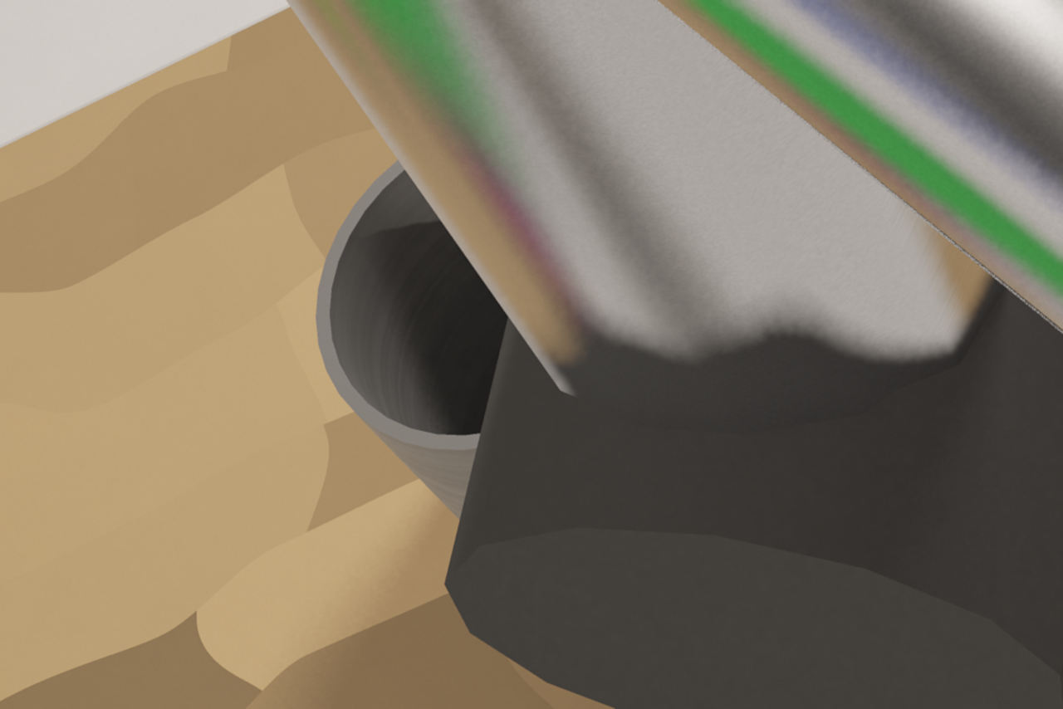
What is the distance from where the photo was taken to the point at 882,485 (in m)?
0.509

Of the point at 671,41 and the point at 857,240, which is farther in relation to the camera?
the point at 857,240

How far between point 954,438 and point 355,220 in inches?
8.00

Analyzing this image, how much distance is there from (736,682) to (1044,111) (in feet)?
0.892

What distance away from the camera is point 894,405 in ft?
1.686

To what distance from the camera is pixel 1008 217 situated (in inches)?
12.38

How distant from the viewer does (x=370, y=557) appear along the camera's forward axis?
2.491ft

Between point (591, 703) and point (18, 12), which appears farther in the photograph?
point (18, 12)

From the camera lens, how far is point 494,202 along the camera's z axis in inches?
17.99

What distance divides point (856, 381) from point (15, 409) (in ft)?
1.152

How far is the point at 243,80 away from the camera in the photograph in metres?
0.833

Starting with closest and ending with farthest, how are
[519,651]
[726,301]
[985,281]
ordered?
[726,301] < [985,281] < [519,651]

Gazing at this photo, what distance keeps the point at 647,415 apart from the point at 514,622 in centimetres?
6.2

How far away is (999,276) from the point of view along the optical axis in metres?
0.324

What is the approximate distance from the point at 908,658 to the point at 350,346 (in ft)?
0.612

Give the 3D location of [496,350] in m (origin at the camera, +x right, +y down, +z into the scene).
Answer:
(-0.008, -0.001, 0.746)

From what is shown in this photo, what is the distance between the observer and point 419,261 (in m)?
0.712

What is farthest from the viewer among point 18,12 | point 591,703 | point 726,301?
point 18,12

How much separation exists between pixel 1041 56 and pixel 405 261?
41.4cm

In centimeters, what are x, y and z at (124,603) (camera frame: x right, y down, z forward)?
(-9.1, 5.6, 77.8)

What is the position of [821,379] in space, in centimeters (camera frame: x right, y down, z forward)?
(4.2, 0.4, 50.2)

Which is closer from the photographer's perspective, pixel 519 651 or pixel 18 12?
pixel 519 651

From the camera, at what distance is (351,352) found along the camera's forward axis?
690mm
